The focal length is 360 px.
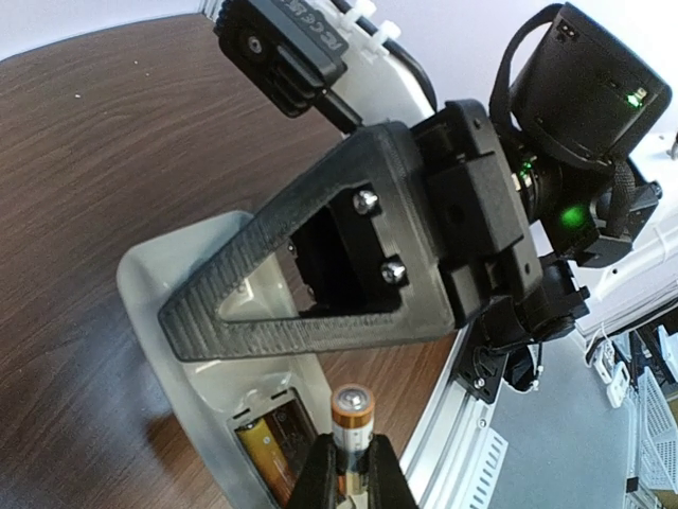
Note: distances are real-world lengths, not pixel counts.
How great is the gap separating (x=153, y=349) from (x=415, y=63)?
0.130 meters

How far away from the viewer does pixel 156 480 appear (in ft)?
0.643

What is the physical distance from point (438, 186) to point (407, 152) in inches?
0.53

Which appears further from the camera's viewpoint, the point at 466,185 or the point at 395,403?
the point at 395,403

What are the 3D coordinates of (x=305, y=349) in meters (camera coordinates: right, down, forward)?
(-0.011, 0.023, 0.094)

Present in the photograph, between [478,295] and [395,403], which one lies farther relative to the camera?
[395,403]

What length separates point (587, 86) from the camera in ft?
0.347

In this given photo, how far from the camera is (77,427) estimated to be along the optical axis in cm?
18.5

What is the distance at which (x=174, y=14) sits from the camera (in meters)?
0.530

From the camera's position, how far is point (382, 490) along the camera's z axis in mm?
64

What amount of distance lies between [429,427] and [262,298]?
29.5cm

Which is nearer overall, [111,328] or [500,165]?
[500,165]

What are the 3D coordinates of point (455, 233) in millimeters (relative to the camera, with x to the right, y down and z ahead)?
(31, -9, 102)

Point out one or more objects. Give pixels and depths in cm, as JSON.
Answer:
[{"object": "remote", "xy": [159, 281], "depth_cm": 8.8}]

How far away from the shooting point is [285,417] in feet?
0.329

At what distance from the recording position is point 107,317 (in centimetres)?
23.7

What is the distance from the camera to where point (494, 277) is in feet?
0.350
